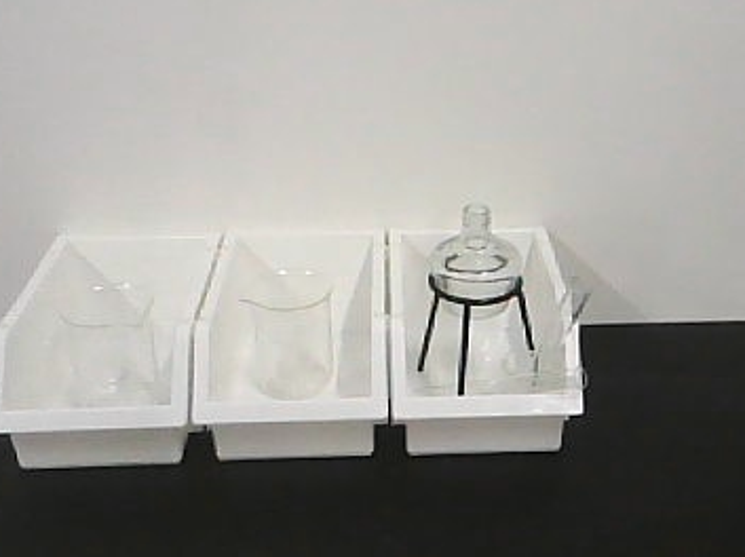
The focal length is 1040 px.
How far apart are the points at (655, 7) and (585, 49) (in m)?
0.073
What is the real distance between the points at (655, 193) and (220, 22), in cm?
43.8
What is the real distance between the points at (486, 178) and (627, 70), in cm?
16.6
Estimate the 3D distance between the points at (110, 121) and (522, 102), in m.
0.380
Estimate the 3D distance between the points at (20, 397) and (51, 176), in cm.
24.2
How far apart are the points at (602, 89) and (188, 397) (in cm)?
46.2
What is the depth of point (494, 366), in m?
0.998
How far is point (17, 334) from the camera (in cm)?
85.5
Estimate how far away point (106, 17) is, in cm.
92.4
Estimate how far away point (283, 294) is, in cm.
101.3
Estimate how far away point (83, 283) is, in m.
1.002
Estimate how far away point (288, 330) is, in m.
1.023
